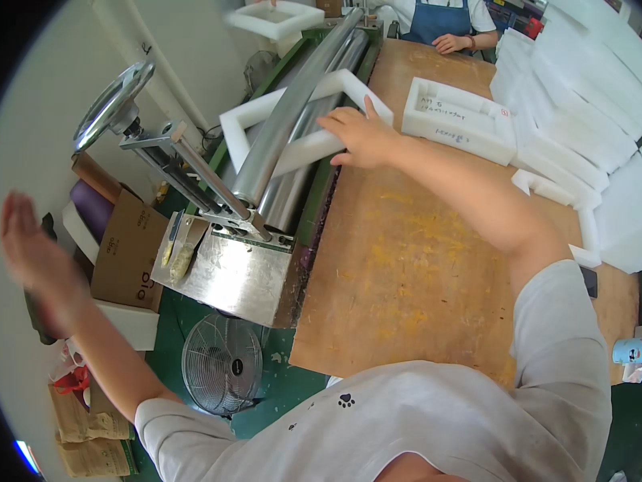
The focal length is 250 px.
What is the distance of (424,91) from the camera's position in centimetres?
56.6

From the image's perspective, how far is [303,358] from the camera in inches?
16.55

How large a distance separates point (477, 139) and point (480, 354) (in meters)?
0.489

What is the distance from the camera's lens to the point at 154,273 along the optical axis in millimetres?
418

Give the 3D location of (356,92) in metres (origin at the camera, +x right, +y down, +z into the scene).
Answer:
(0.067, -0.321, 0.458)

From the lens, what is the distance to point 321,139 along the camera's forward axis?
0.421 meters

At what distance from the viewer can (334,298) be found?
1.486 ft

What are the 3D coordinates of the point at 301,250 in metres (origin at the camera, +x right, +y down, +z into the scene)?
(-0.034, 0.016, 0.435)

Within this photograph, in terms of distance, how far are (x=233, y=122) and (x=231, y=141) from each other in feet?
0.179

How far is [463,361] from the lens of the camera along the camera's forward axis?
36.9 centimetres

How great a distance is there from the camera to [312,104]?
1.668 feet

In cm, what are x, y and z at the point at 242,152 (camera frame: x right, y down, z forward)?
(-14.5, -16.1, 41.2)

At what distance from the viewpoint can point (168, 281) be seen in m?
0.408

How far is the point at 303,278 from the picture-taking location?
18.79 inches
